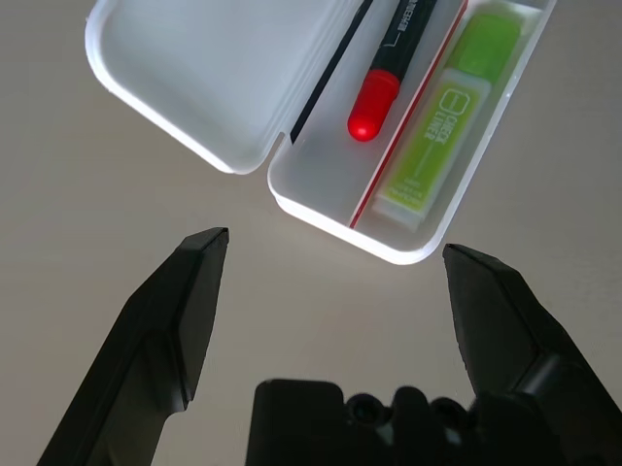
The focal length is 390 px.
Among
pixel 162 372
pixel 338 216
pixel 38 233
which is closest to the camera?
pixel 162 372

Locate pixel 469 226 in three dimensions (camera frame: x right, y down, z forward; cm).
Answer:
(7.2, -0.3, 17.4)

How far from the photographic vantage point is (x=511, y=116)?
0.184 metres

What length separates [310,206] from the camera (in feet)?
0.613

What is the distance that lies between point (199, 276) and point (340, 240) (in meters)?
0.101

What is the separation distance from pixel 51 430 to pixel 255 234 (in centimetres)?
14.3

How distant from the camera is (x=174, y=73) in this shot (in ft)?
0.495

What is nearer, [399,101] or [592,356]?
[592,356]

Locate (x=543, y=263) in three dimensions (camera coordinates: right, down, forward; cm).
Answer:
(10.0, 1.3, 16.3)

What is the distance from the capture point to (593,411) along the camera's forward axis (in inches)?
2.61

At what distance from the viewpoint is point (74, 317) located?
0.686 feet

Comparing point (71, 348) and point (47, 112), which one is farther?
point (47, 112)

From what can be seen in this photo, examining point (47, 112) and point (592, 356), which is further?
point (47, 112)

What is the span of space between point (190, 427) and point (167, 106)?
14.4cm

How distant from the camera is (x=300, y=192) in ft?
0.627

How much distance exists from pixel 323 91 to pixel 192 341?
0.515 feet

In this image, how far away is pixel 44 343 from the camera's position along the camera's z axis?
209 millimetres

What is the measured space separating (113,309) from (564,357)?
20.3 centimetres

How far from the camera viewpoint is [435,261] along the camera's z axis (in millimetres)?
174

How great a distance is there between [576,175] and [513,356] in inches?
5.00

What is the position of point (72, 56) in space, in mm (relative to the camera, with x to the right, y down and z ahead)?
(-160, -120, 259)

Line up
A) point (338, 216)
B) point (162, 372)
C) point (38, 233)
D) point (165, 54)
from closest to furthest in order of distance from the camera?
point (162, 372), point (165, 54), point (338, 216), point (38, 233)

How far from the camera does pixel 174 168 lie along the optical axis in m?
0.218
